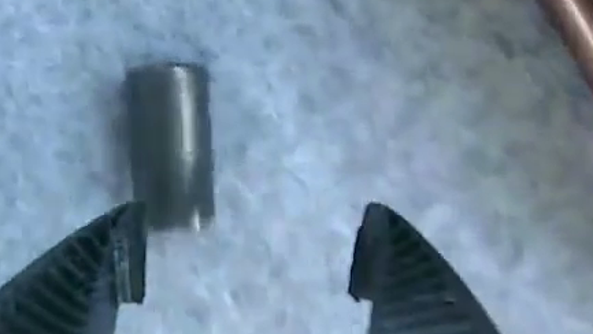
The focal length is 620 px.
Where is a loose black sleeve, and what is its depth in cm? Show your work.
Location: (169, 141)
Endpoints: (165, 62), (174, 228)
Apparent span = √((174 - 165)² + (228 - 62)²) = 166 px
Physical span ≈ 3.7 cm
Distance = focal length × physical span / apparent span = 620 × 3.7 / 166 = 13.8 cm
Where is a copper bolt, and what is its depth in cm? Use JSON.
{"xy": [582, 30], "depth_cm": 13.7}
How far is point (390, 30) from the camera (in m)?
0.149
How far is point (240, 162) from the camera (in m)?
0.152
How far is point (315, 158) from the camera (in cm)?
15.2
